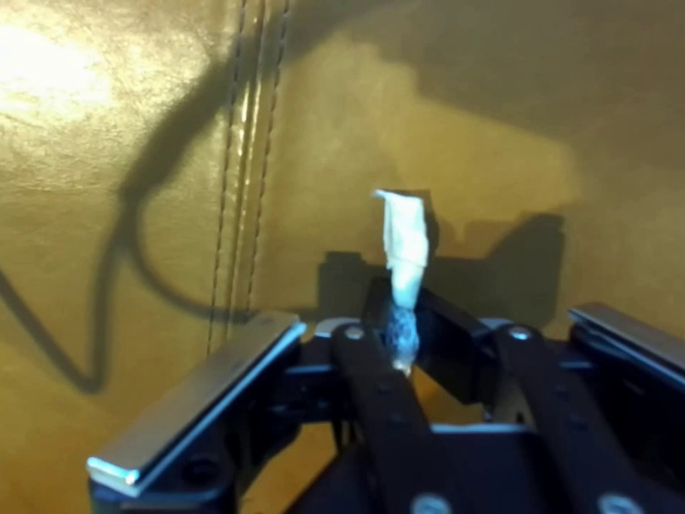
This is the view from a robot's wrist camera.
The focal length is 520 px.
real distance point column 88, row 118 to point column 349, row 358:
109 millimeters.
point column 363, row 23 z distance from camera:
144 millimeters.
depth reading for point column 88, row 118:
154 millimeters.
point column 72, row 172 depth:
157 millimeters.
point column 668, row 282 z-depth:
162 millimeters.
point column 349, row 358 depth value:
113 millimeters.
